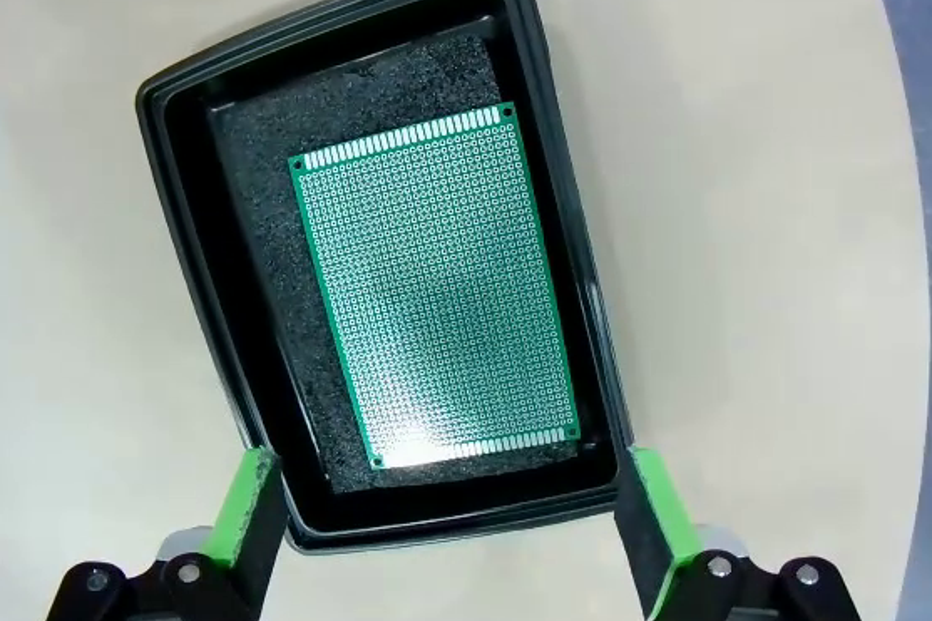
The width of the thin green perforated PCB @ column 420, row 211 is 7.9 cm.
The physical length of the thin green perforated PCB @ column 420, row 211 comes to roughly 12.0 cm.
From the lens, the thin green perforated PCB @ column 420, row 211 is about 20.3 cm away.
